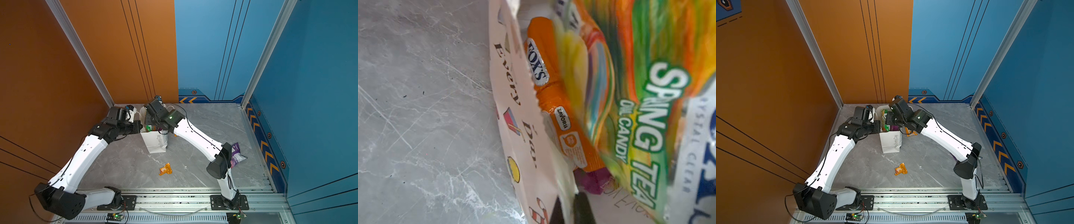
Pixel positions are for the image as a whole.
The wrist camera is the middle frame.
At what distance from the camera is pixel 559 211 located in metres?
0.088

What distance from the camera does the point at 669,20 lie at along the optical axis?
0.062 m

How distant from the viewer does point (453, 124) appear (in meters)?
0.332

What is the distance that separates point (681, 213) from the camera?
86 millimetres

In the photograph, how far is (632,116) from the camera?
8.6 centimetres

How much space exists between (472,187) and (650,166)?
0.279 m

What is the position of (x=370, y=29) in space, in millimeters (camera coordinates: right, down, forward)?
(-206, -100, 323)

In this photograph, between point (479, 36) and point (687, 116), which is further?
point (479, 36)

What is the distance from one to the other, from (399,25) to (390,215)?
21.3 centimetres

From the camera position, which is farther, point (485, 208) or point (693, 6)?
point (485, 208)

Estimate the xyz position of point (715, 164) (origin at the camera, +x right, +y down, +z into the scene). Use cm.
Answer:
(5.8, 1.6, 7.2)

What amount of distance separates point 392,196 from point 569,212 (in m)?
0.291

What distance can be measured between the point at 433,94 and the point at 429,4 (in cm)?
11.8

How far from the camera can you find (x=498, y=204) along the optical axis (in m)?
0.335

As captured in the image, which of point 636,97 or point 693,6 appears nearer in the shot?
point 693,6

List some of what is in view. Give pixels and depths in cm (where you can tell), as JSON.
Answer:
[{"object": "slim orange packet", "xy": [546, 83]}, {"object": "green-and-white shiny packet", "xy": [663, 28], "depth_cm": 6.4}]

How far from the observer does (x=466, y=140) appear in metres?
0.334

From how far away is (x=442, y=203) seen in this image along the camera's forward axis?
12.78 inches
